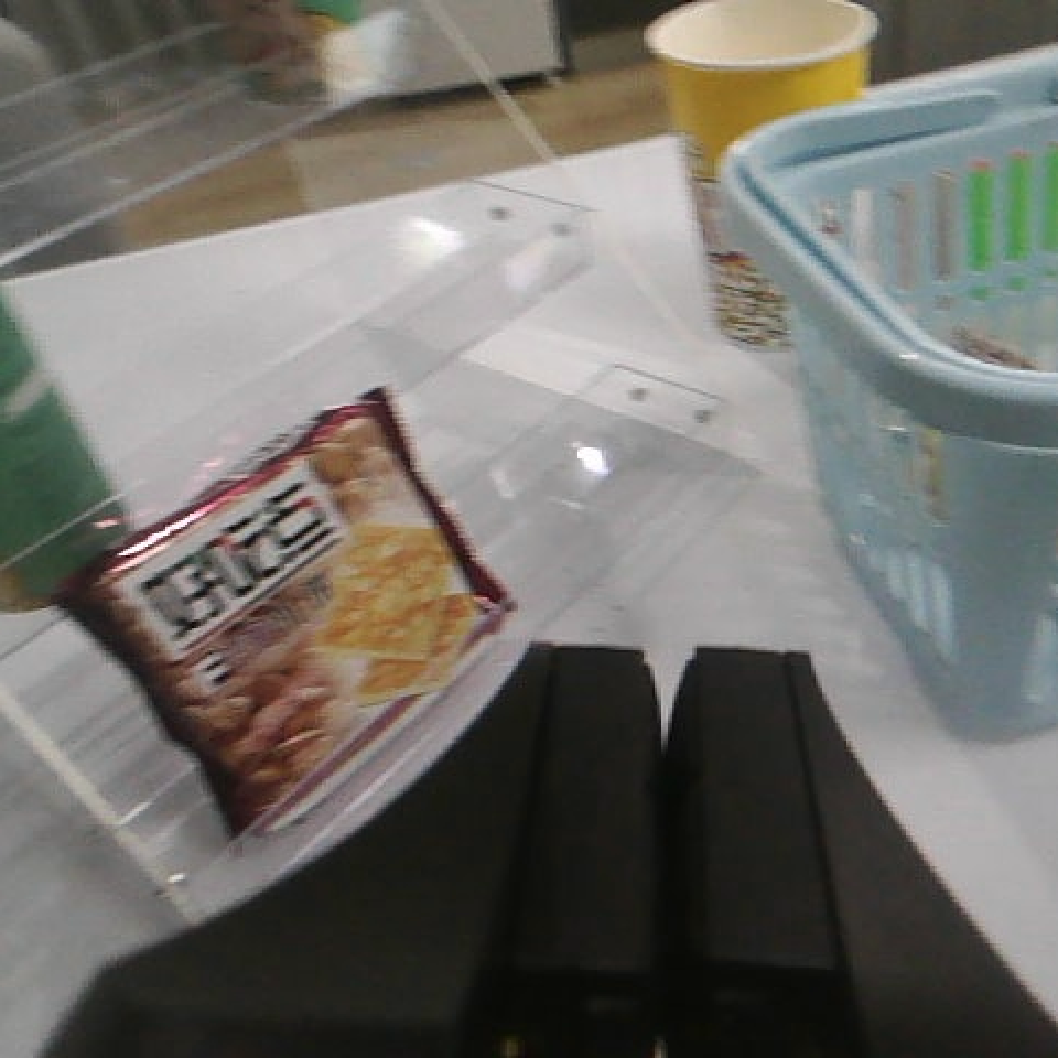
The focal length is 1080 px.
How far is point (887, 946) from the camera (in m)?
0.071
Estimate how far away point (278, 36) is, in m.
0.488
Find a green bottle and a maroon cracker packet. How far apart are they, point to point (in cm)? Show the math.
Green bottle: at (42, 512), depth ~ 37.6 cm
Maroon cracker packet: at (287, 616), depth ~ 40.2 cm
Difference across the image ~ 8.4 cm
Depth difference = 40.2 - 37.6 = 2.6 cm
Distance = sqrt(difference across the image**2 + depth difference**2) = sqrt(8.4**2 + 2.6**2) = 8.8 cm
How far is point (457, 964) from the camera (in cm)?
6.4
